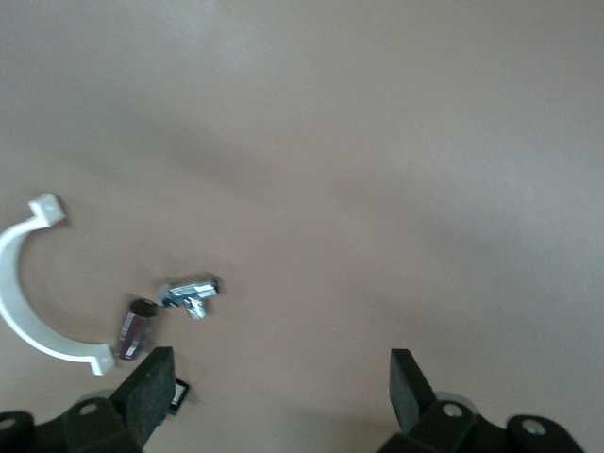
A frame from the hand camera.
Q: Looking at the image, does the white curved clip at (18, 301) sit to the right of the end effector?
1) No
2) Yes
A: 1)
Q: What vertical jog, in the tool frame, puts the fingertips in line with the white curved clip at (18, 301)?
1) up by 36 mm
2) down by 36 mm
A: 2)
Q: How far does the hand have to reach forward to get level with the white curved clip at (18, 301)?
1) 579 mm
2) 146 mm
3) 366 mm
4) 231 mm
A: 4)
